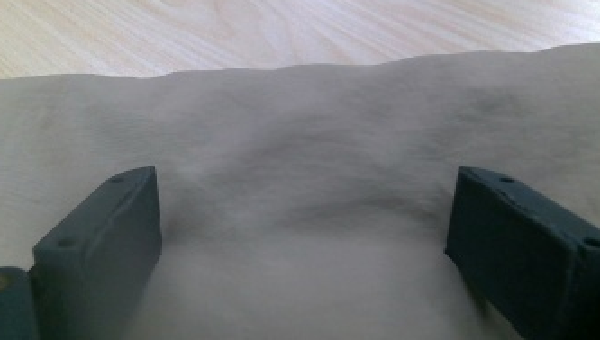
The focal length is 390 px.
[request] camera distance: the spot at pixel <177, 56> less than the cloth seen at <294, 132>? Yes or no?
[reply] no
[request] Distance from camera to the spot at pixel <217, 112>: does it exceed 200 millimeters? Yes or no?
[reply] no
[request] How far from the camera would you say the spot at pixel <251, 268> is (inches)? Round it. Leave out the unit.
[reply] 4
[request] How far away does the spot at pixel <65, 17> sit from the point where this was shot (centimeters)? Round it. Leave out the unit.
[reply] 17
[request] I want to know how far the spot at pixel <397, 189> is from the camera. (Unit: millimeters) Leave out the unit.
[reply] 123
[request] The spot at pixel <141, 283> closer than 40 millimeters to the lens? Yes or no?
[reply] no
